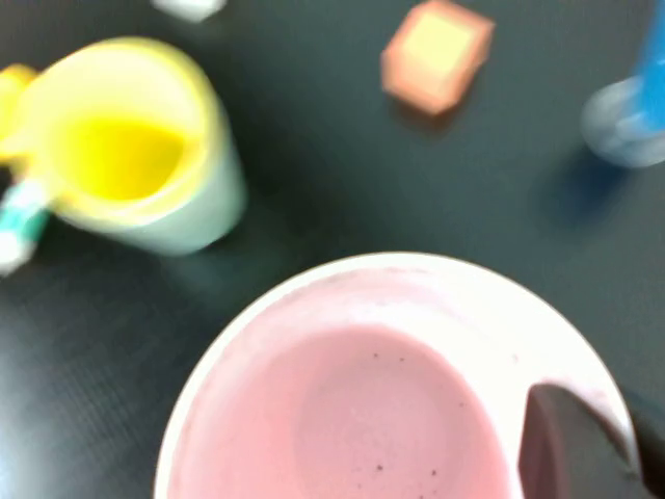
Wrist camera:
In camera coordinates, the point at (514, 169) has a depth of 14.6 inches.
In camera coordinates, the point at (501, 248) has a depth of 14.1 inches.
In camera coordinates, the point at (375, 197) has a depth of 14.5 inches.
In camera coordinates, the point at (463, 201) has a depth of 14.4 inches.
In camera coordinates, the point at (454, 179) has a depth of 14.6 inches.
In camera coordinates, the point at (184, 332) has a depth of 13.7 inches.
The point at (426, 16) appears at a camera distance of 14.8 inches.
